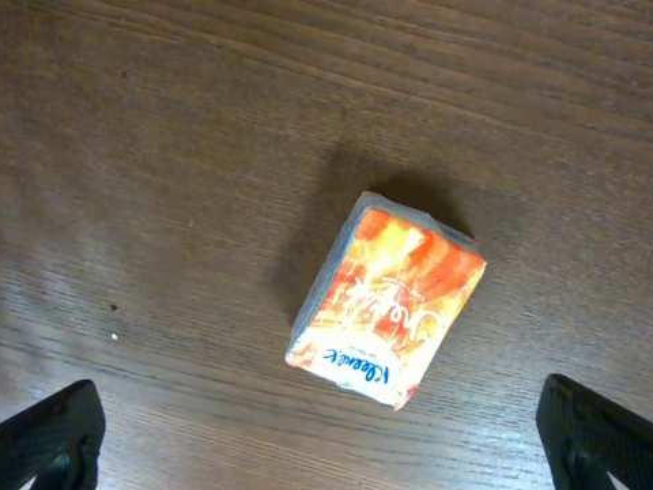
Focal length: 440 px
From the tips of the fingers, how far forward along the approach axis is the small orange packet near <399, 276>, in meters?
Looks like 0.073 meters.
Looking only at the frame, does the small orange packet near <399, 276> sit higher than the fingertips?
Yes.
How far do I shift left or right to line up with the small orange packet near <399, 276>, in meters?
Close to 0.029 meters right.
